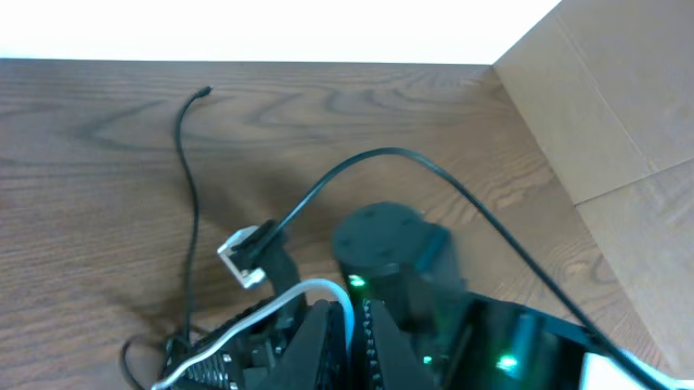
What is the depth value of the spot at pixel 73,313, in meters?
0.322 m
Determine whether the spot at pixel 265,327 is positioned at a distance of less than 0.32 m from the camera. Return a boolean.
true
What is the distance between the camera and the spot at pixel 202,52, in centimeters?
49.1 cm
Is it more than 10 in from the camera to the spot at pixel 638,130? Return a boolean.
true
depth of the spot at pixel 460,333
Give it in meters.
0.209 m
